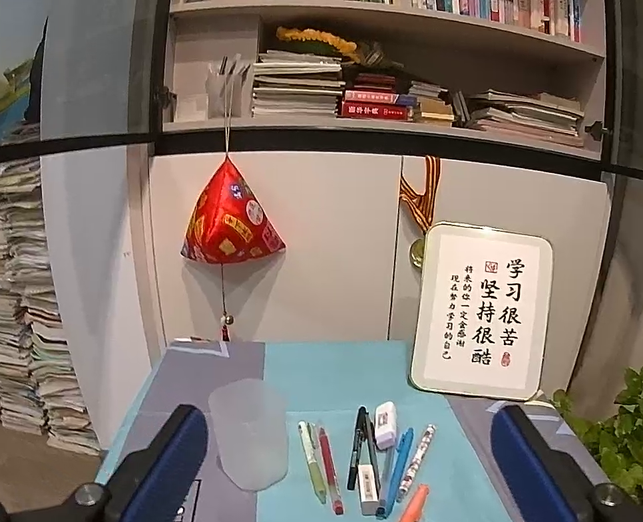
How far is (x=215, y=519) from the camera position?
1.069ft

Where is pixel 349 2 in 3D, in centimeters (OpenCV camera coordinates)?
(4.7, -54.2, 72.9)

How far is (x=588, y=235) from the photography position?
2.746 feet

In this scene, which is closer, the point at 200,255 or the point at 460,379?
the point at 460,379

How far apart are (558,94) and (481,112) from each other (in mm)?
303

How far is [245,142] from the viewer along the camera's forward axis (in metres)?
0.801

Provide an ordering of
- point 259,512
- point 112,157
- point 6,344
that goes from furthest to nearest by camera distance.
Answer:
point 6,344 → point 112,157 → point 259,512

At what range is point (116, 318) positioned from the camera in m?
0.821

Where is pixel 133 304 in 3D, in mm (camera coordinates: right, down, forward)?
(-407, 85, 812)

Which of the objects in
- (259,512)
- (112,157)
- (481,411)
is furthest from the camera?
(112,157)

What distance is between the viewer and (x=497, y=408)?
19.48 inches

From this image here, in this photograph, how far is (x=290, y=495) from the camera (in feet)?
1.197

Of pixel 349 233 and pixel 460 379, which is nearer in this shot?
pixel 460 379

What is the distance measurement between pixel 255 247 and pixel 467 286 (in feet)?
1.296

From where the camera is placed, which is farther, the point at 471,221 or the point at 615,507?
the point at 471,221

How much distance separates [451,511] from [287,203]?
63.4 cm

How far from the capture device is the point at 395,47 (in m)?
0.970

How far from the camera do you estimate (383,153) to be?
809 mm

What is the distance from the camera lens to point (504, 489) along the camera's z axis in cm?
35.7

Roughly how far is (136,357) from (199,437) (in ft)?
2.818

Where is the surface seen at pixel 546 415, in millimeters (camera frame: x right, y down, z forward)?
(309, 209, 470)

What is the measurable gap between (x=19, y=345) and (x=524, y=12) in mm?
1670

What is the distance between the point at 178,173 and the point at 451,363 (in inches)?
24.87
